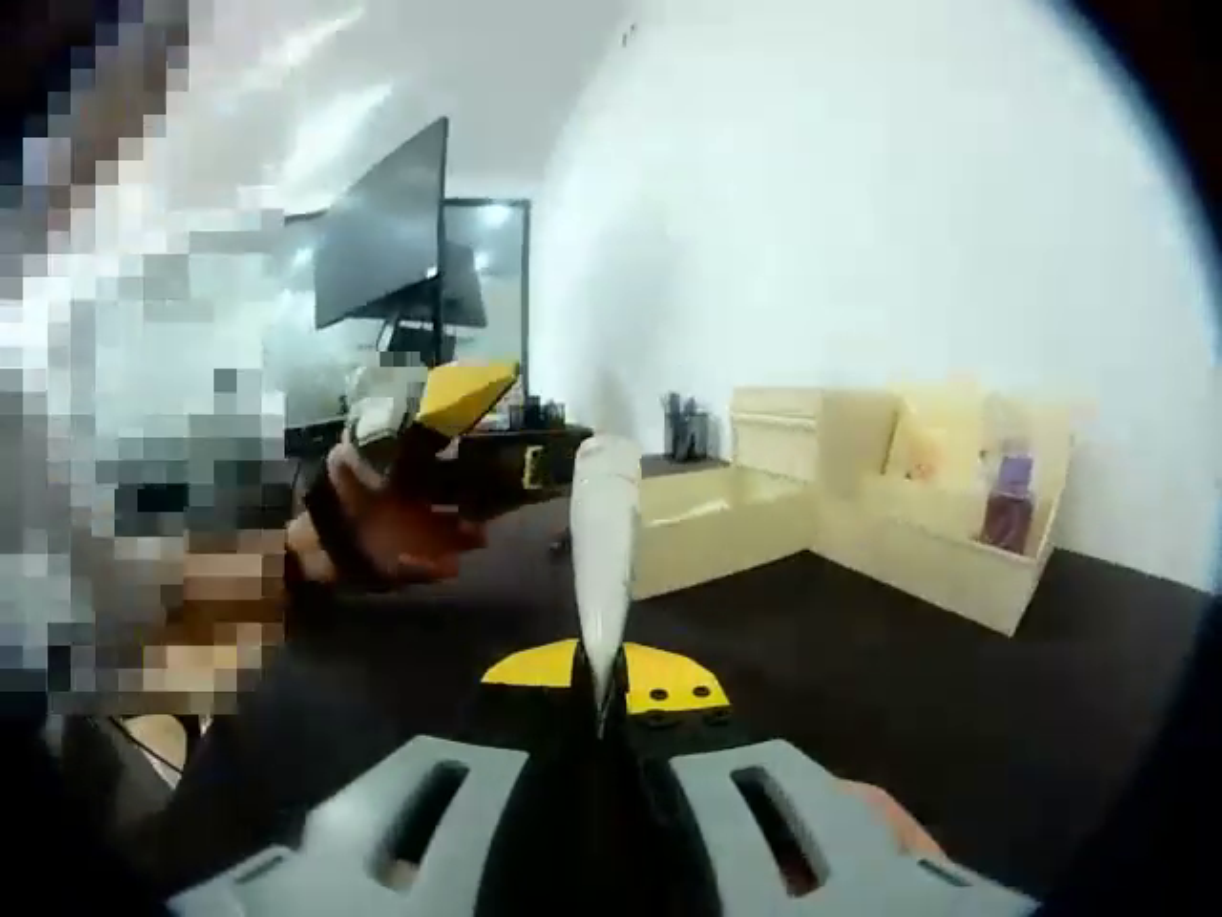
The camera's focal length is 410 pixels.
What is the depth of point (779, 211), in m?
0.570
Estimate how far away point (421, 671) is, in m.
0.181
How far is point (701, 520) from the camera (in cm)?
28.2
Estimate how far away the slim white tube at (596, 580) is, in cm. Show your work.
Actual size ~ 1.8 cm
Edges: (574, 579), (631, 582)
Size in the image = sqrt((631 - 574)**2 + (582 - 579)**2) = 57 px
Depth = focal length * actual size / size in the image = 410 * 1.8 / 57 = 12.9 cm
